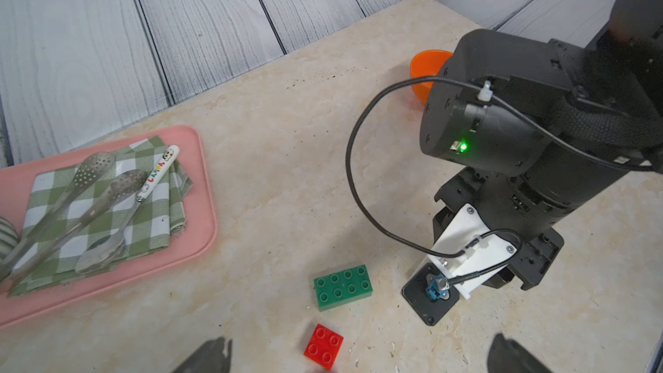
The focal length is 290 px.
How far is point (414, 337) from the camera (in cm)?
32.4
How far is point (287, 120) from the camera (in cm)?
48.0
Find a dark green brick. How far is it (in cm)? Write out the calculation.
Position in the image: (346, 286)
Endpoints: (316, 295), (369, 280)
Apparent size = sqrt((369 - 316)**2 + (295 - 280)**2) = 55 px
Real size ~ 6.2 cm
Distance from the camera = focal length * real size / apparent size = 290 * 6.2 / 55 = 32.7 cm
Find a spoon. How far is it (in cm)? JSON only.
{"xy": [103, 252], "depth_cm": 32.6}
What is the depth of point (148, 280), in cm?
33.3
